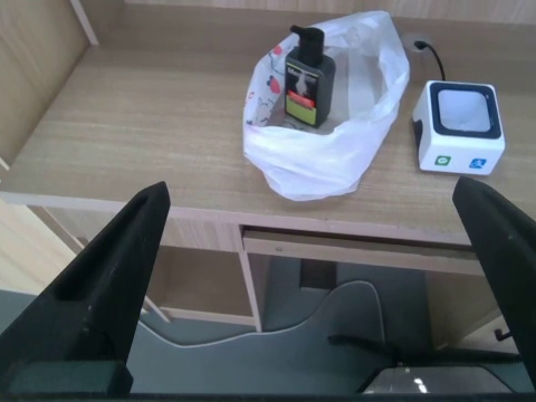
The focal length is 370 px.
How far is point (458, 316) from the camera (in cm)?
90.4
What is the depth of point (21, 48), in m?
0.517
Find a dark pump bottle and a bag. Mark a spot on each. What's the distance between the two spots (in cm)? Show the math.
Dark pump bottle: at (309, 65), depth ≈ 46.1 cm
Bag: at (312, 161), depth ≈ 41.2 cm
Gap across the image ≈ 12.7 cm
Depth gap = 46.1 - 41.2 = 4.9 cm
Straight-line distance = √(gap across the image² + depth gap²) = √(12.7² + 4.9²) = 13.6 cm
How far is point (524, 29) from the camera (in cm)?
68.5
